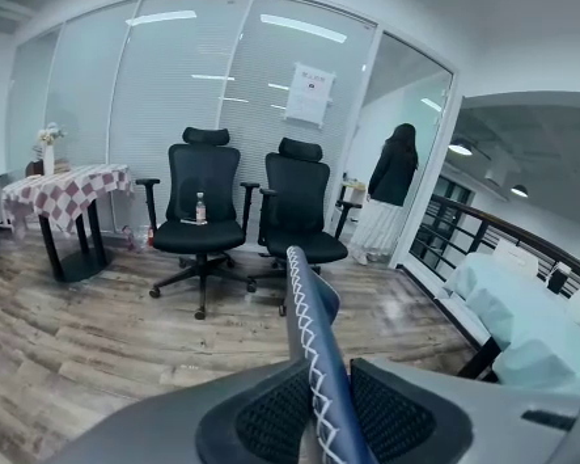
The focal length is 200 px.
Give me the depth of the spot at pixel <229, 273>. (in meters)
The spot at pixel <229, 273> sits about 1.384 m away.
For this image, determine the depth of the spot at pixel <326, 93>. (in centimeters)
151.2 cm or so.
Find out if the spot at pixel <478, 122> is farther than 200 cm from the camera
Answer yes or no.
yes
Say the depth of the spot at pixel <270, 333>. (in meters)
Its depth is about 1.053 m.
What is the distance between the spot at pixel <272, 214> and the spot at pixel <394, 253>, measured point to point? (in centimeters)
It comes to 155.2 cm.
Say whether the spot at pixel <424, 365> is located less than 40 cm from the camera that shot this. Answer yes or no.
no
